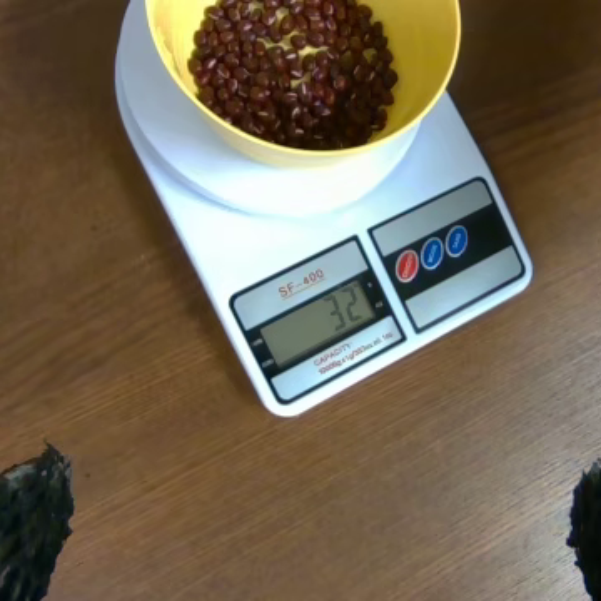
Side of the bowl at (424, 77) the gripper is on (as seen in the image): left
Relative to the scale at (358, 252), the gripper is on the left.
the location of the display at (339, 311) relative to the bowl at (424, 77), in camera left/right, up/down, forward/back: 35 mm to the left, 98 mm down and 31 mm forward
Along the image's vertical axis, the bowl at (424, 77) is displaced from the scale at (358, 252) in this direction: up.
